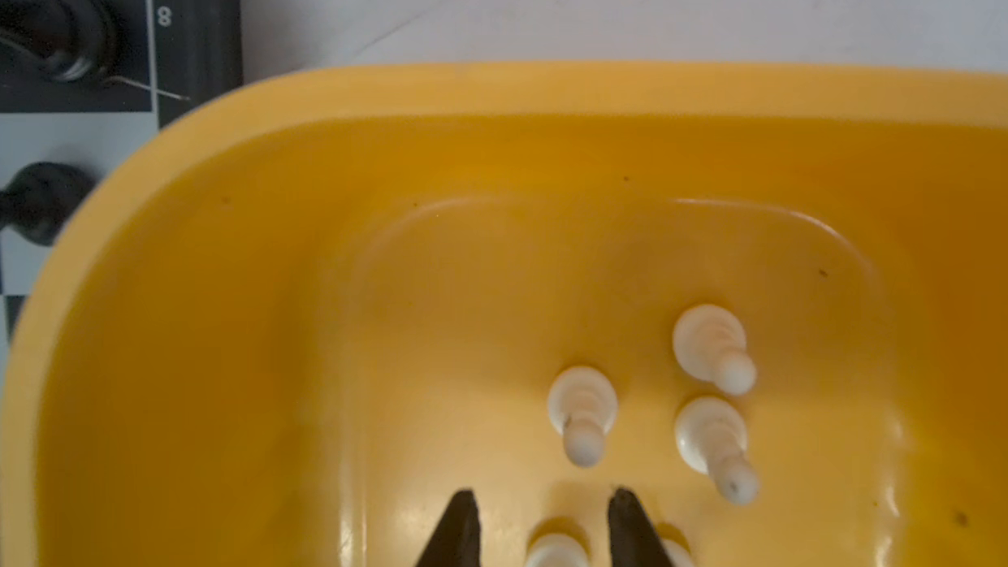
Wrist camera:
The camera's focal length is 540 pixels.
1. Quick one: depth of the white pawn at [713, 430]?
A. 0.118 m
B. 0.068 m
A
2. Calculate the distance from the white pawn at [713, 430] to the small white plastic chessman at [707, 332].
0.020 m
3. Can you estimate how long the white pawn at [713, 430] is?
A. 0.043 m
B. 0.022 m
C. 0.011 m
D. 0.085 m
B
